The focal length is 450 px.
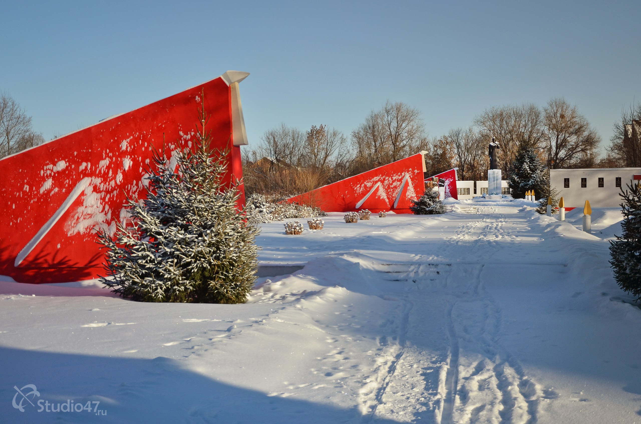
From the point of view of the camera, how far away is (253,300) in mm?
6797

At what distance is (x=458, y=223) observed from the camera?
67.6 feet

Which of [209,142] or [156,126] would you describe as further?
[156,126]

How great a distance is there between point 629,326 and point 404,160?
23854 millimetres

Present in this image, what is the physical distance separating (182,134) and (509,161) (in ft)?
219

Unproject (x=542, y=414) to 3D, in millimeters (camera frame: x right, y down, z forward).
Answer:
(1572, 1430, 3203)

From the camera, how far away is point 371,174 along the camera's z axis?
28000 mm

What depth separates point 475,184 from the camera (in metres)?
67.9

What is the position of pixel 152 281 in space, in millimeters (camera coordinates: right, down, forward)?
(-2211, 912, 5953)

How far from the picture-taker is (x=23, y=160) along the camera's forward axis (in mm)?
8812

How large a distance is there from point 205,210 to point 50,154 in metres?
4.67

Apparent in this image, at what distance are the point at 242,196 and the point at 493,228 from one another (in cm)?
1208

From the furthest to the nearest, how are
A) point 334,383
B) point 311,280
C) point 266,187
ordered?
point 266,187 > point 311,280 > point 334,383

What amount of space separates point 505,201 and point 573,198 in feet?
48.6

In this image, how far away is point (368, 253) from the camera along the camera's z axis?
1084 centimetres

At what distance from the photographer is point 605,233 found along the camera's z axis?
15953 mm

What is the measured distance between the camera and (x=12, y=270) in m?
8.57

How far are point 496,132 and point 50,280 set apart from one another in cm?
7104

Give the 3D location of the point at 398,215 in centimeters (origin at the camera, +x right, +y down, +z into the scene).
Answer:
(470, 19, 2733)

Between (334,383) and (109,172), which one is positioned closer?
(334,383)

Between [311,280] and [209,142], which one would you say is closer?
[209,142]

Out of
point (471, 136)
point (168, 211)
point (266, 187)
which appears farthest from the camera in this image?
point (471, 136)

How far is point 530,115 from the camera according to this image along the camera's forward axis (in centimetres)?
6769
